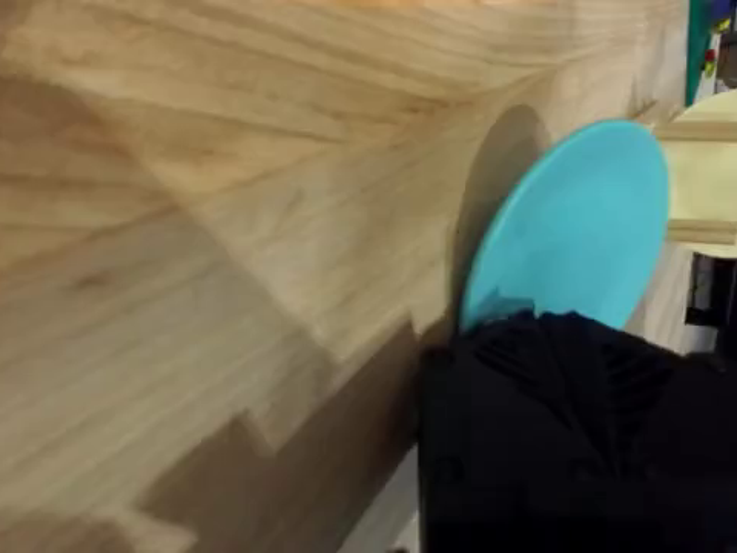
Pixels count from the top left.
distance camera the small round teal-turquoise plastic plate at [571, 231]
Use inches. A rough figure will do. Use a full sentence.

The small round teal-turquoise plastic plate at [571, 231] is at a depth of 7 inches.

So how far away from us is the spot at pixel [591, 272] in this picture? Use inches. A rough figure will do. Tell me briefly.

The depth of the spot at pixel [591, 272] is 8 inches.

closest to cam between the spot at pixel [166, 79] and the spot at pixel [375, 504]? Use a full sentence.

Comparing the spot at pixel [166, 79] and the spot at pixel [375, 504], the smaller distance from the camera belongs to the spot at pixel [166, 79].

What's the distance from my viewpoint to the spot at pixel [450, 178]? Use inches. A rough figure will do. Use a full sentence.

The camera is separated from the spot at pixel [450, 178] by 7 inches.

what depth is the spot at pixel [530, 191] at
Use inches. A rough figure will do. Use a full sentence.

From the viewpoint of this photo, the spot at pixel [530, 191] is 7 inches away.

Checking: how far is the small round teal-turquoise plastic plate at [571, 231] from the spot at pixel [450, 178]? Use inches. A rough figure will do. Reply in plain English.

Straight-line distance, the small round teal-turquoise plastic plate at [571, 231] to the spot at pixel [450, 178]: 2 inches.

Could you work out the distance between the spot at pixel [375, 504] and the spot at pixel [530, 191]? Use inches. A rough figure will do. Use a full sentence.

The straight-line distance between the spot at pixel [375, 504] and the spot at pixel [530, 191] is 4 inches.

In the actual world, the spot at pixel [9, 498] is how far from the spot at pixel [266, 258]? Use inches. A rough figure will do. Use a full sentence.

The distance of the spot at pixel [9, 498] from the spot at pixel [266, 258] is about 2 inches.

